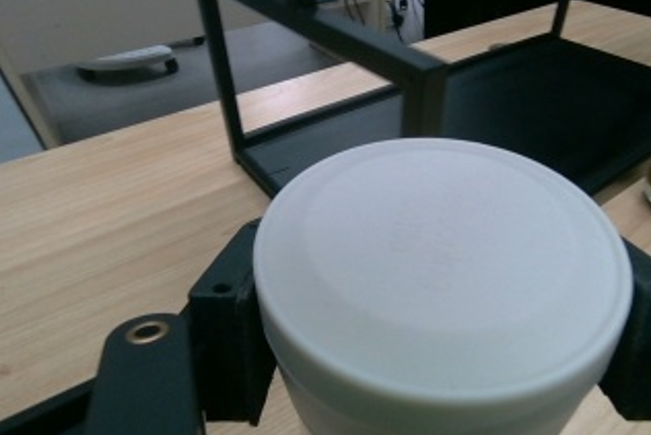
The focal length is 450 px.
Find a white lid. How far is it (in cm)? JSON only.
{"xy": [446, 269], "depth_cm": 6.7}
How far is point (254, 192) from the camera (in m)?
0.357
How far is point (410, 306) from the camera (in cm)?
6.2
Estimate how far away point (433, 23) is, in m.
1.575
